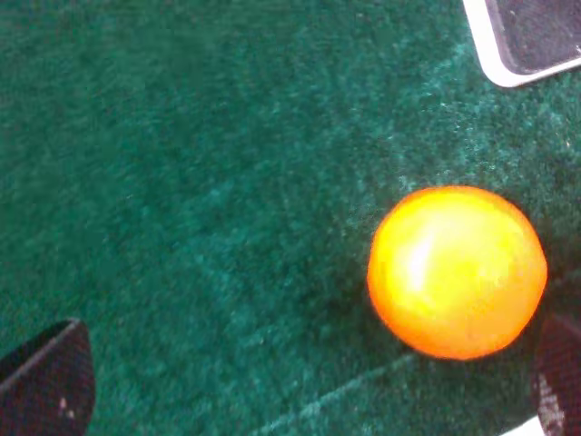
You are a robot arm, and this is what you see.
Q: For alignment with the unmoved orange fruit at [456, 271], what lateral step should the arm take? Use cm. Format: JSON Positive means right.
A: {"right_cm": 6.2}
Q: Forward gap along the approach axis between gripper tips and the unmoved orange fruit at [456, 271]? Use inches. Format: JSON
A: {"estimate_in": 3.7}
